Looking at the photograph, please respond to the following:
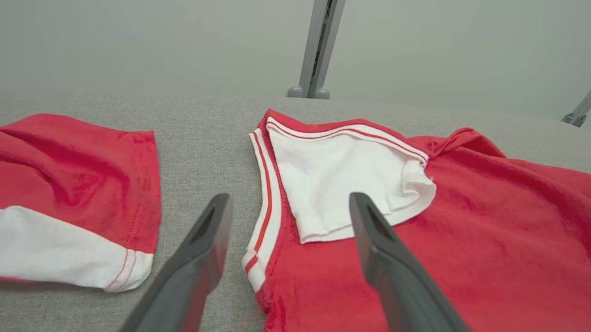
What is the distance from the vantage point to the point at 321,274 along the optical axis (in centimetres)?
18.2

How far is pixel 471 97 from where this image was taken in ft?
2.88

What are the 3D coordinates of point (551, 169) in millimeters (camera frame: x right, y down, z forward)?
(234, 3, 260)

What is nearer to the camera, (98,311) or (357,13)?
(98,311)

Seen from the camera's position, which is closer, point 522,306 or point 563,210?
point 522,306

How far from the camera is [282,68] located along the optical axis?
711 mm

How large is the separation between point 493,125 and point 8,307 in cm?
59.7

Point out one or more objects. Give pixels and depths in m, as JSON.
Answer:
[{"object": "red cloth", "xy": [513, 238], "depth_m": 0.215}]

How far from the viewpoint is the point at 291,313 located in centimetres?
15.7

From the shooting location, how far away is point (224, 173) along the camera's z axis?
0.25 metres

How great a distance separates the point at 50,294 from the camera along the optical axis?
15.4cm

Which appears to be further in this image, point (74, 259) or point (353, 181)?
point (353, 181)

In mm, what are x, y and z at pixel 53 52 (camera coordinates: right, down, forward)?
(-489, -231, 588)

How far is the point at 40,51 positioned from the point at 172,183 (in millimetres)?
594

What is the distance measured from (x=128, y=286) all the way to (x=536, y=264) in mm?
272

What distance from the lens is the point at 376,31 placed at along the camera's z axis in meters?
0.70

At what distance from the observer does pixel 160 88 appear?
67.8 centimetres

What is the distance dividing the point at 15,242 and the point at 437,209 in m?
0.28
